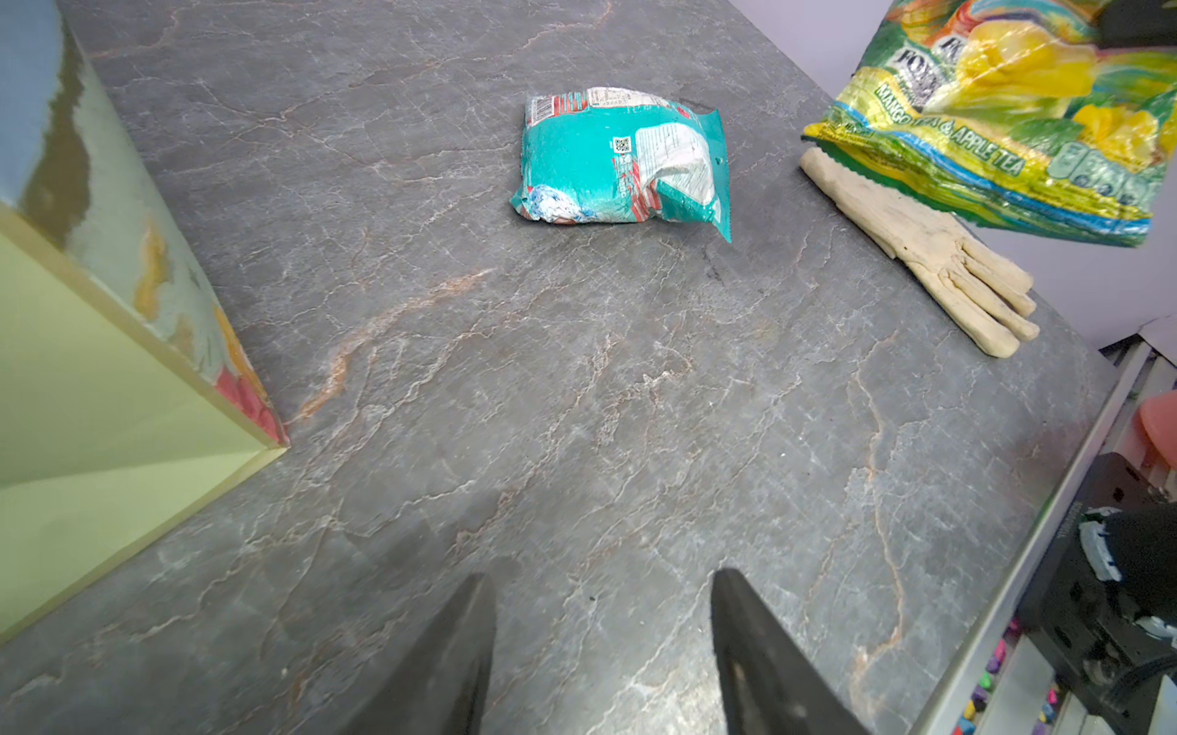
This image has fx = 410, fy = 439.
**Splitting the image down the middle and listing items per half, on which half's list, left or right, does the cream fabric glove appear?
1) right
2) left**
1)

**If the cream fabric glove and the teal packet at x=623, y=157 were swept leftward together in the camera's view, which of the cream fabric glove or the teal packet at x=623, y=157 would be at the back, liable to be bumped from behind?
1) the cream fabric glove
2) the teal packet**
1)

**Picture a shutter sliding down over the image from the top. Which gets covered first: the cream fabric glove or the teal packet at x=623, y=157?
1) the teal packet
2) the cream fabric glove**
1)

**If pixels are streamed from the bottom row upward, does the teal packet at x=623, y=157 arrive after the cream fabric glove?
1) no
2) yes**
2)

